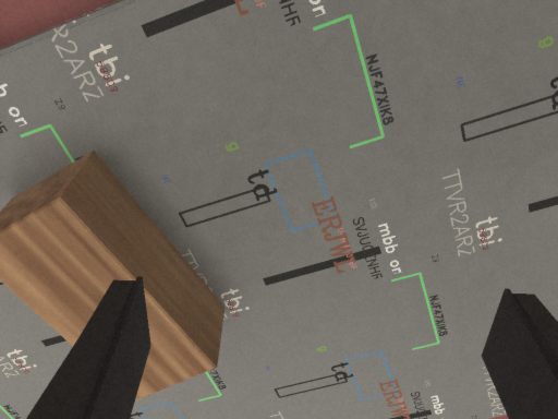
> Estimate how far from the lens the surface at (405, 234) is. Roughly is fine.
Its depth is about 14 centimeters.
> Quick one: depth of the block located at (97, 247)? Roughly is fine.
Depth: 11 centimeters.
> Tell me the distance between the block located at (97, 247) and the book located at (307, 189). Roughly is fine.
5 centimeters
